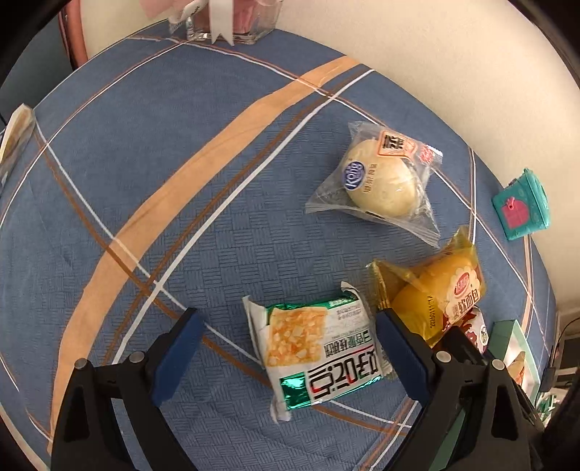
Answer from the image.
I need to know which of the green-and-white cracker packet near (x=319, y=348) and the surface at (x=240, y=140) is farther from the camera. That's the surface at (x=240, y=140).
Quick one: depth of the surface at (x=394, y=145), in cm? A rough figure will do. Approximately 11 centimeters.
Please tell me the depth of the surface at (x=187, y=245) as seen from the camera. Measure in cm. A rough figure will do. 12 centimeters or so.
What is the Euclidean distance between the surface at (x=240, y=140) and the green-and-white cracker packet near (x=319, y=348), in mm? Just about 142 millimeters.
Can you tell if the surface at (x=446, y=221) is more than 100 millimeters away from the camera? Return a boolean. True
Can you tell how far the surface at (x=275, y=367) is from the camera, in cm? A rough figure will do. That's 9 centimeters.
